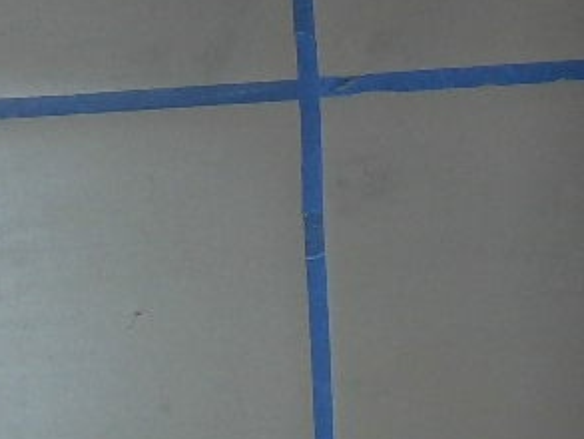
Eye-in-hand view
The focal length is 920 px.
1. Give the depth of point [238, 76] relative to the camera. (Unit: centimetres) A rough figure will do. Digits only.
46
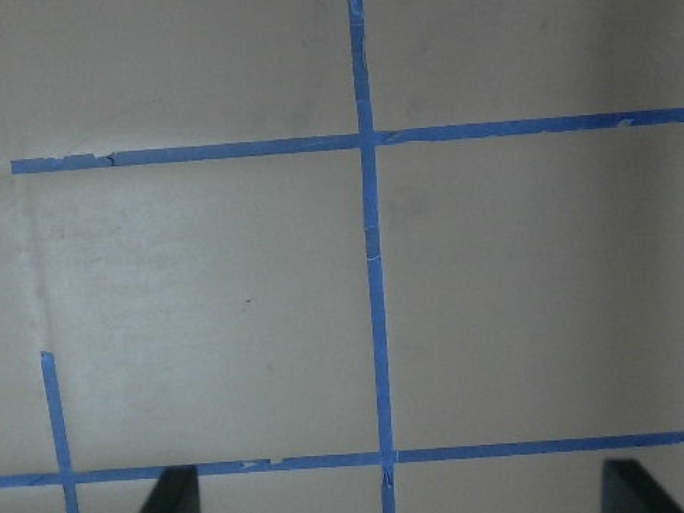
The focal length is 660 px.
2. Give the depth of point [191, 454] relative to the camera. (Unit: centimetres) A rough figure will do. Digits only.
51
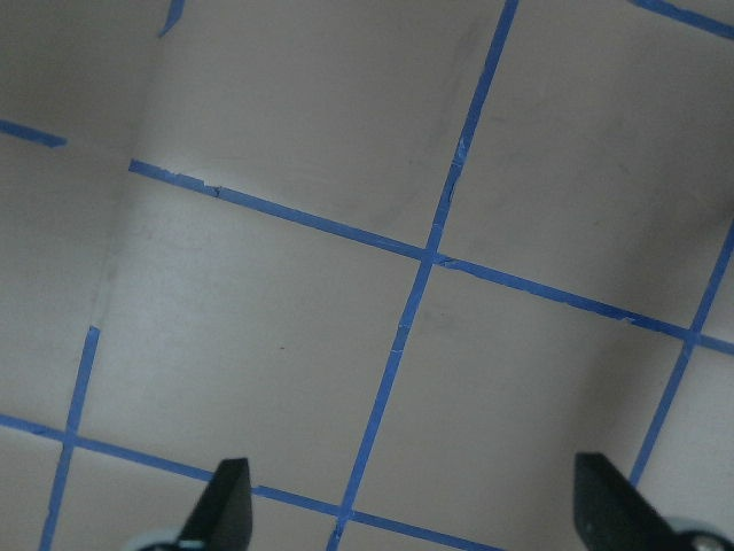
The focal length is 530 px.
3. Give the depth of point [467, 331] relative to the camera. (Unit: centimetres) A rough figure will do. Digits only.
45
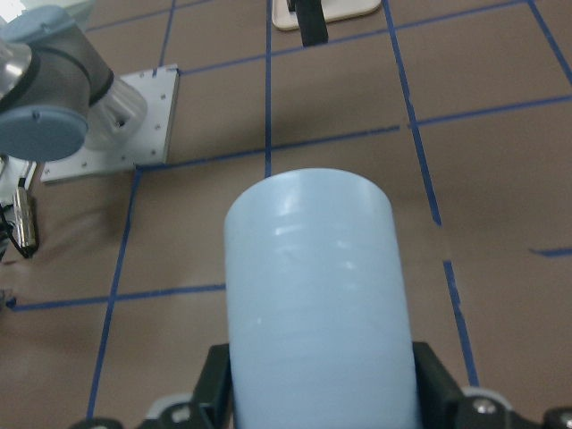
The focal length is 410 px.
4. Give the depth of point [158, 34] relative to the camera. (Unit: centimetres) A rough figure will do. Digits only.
95
